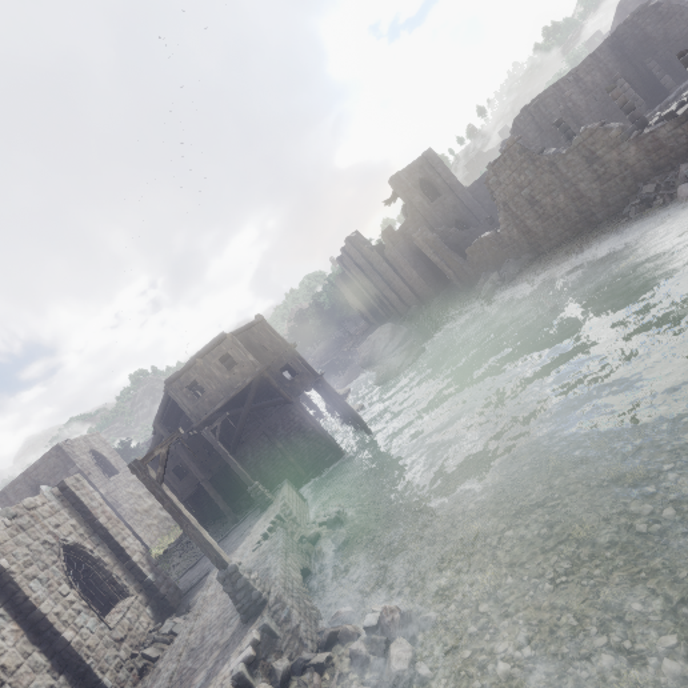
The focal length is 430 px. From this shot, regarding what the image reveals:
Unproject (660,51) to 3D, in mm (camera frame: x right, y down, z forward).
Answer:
(25054, -23178, 33661)

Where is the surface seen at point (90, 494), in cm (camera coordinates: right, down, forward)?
(-1029, 607, 1731)

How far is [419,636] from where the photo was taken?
858 centimetres

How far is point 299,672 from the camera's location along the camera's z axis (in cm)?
900

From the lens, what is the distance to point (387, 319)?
64.9 meters

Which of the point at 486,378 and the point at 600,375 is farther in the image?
the point at 486,378

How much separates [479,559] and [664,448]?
174 inches

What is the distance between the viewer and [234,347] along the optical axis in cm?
2489

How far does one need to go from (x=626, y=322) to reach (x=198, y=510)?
28.0 m

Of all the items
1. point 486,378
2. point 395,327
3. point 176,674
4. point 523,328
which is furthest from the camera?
point 395,327

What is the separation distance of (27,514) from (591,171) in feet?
97.7

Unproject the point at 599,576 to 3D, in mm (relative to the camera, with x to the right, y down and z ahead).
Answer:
(4220, 3839, 7091)

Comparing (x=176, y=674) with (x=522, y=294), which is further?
(x=522, y=294)

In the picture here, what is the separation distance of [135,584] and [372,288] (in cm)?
4877

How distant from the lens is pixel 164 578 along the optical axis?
17.5m

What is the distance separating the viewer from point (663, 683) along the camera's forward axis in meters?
5.21

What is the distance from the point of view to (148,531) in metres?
33.3

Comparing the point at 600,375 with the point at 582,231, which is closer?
the point at 600,375

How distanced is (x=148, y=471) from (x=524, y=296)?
23.8 meters

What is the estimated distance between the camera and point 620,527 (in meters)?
7.67

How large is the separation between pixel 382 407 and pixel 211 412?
1256 cm

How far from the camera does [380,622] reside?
29.6 ft

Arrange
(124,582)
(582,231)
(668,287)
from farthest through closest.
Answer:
(582,231), (124,582), (668,287)
